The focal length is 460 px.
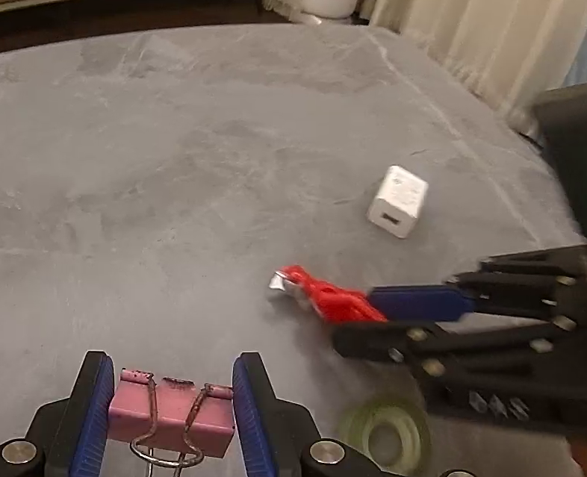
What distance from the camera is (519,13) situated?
132.7 cm

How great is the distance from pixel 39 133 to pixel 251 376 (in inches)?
10.22

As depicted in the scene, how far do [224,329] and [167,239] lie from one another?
0.063 m

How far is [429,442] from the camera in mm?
213

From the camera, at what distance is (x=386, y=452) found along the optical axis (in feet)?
0.668

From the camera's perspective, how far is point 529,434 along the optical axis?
0.766 ft

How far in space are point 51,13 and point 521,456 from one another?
5.368 feet

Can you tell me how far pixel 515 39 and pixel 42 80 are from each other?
1.576 m

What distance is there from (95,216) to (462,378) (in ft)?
0.682

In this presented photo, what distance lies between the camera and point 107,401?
0.102 metres

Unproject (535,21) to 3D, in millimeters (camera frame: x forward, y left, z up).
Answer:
(1297, -882, 716)

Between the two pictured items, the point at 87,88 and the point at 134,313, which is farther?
the point at 87,88

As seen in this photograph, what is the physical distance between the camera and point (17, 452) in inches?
2.59

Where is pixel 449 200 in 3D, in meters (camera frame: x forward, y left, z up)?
(0.352, -0.127, 0.030)

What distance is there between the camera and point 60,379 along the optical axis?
179mm

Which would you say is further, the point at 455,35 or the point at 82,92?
the point at 455,35

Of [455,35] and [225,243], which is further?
[455,35]

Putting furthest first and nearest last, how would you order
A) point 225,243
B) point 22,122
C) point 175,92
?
1. point 175,92
2. point 22,122
3. point 225,243

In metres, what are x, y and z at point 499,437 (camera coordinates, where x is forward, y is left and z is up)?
(0.227, -0.124, -0.108)

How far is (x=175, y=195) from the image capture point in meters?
0.273

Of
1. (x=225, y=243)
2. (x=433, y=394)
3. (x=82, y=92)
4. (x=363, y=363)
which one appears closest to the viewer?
(x=433, y=394)

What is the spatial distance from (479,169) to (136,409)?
0.383 m

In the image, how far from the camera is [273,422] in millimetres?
90
